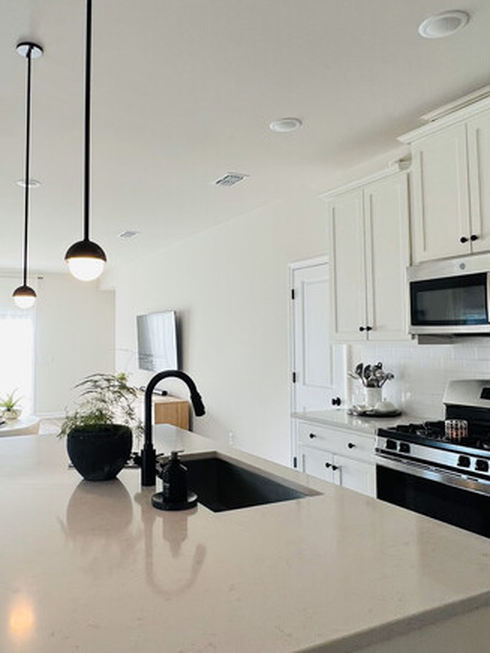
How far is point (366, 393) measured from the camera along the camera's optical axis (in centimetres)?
397

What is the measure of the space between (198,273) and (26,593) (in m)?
5.37

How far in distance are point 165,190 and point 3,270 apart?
537 cm

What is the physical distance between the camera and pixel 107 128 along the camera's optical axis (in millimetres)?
3170

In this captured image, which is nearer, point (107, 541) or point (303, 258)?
point (107, 541)

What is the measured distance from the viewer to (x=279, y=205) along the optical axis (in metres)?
4.89

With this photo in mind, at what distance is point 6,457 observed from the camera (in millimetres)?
2077

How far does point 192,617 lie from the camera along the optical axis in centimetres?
92

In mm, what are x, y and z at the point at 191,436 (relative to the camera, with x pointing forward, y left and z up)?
(2508, 257, -494)

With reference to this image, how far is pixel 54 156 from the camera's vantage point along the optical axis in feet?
11.8

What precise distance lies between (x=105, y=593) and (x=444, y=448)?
206 cm

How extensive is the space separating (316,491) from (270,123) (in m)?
2.28

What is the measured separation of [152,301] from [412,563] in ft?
21.5

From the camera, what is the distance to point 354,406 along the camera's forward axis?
388 centimetres

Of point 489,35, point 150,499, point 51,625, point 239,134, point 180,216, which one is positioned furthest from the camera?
point 180,216

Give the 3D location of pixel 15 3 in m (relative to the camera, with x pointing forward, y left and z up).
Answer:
(1.99, 0.88, 1.23)

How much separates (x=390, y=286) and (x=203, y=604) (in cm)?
266

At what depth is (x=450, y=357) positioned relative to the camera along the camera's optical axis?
11.1 feet

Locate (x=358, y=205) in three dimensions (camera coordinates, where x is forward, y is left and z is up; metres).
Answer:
(3.56, -0.69, 0.76)

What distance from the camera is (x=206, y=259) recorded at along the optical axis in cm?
608

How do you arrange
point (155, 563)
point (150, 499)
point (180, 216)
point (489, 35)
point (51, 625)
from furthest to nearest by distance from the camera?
point (180, 216) → point (489, 35) → point (150, 499) → point (155, 563) → point (51, 625)

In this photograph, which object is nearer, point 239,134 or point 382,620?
point 382,620

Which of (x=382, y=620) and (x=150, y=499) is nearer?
(x=382, y=620)
